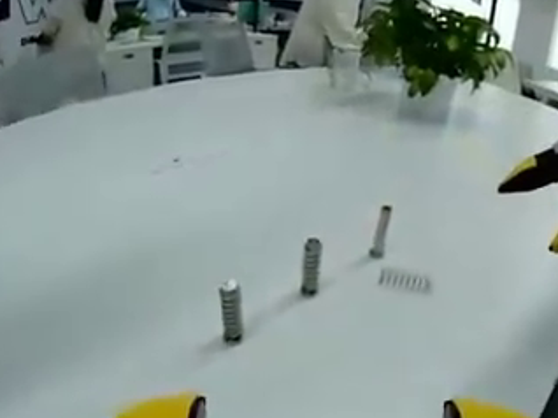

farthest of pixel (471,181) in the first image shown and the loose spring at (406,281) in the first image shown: pixel (471,181) in the first image shown
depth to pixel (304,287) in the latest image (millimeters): 332
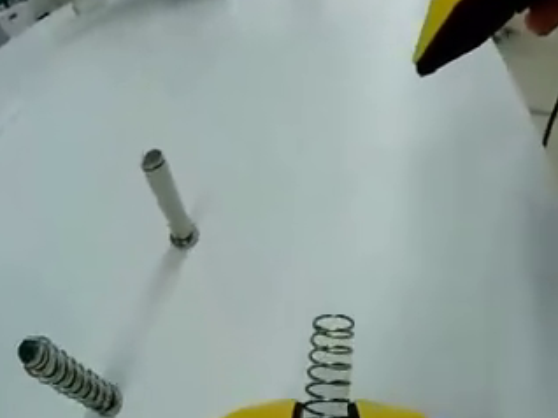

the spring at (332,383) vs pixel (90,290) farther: pixel (90,290)
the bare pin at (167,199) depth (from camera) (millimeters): 178
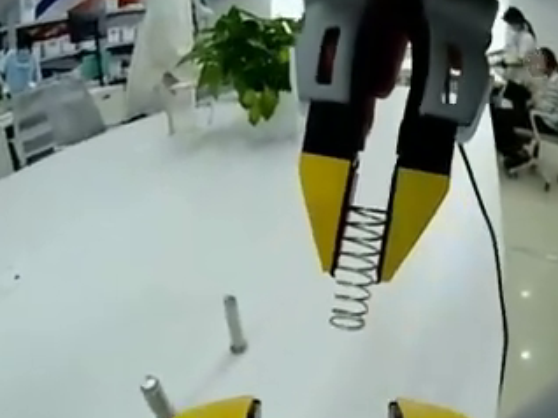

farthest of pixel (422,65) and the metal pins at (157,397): metal pins at (157,397)
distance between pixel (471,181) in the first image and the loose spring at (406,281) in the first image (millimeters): 322
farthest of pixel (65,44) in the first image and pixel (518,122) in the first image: pixel (65,44) in the first image
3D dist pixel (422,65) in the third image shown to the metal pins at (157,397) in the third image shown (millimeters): 251
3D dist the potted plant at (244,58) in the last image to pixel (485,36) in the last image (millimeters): 714
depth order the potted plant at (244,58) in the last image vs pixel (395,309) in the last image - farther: potted plant at (244,58) in the last image
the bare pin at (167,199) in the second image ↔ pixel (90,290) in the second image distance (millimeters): 71
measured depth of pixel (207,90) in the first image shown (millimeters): 1053
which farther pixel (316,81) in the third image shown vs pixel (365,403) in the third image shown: pixel (365,403) in the third image shown
